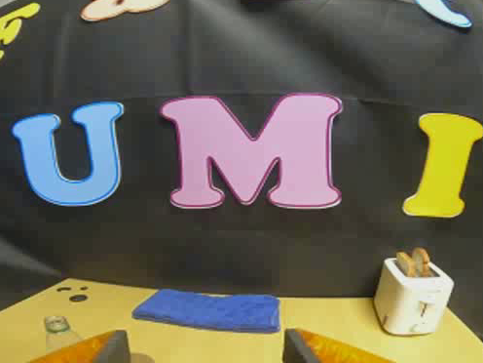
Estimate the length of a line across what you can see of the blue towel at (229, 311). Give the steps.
Real size ≈ 35.6 cm
Opposite edges: (140, 306), (279, 315)
Size in the image = √((279 − 140)² + (315 − 306)²) = 139 px
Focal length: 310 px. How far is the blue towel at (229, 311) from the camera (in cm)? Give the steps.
Depth = focal length × real size ÷ size in the image = 310 × 35.6 ÷ 139 = 79.4 cm
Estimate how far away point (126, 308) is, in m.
0.788
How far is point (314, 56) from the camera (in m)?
0.587
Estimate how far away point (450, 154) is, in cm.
57.7
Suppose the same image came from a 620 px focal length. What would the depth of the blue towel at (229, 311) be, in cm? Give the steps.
Depth = focal length × real size ÷ size in the image = 620 × 35.6 ÷ 139 = 158.8 cm
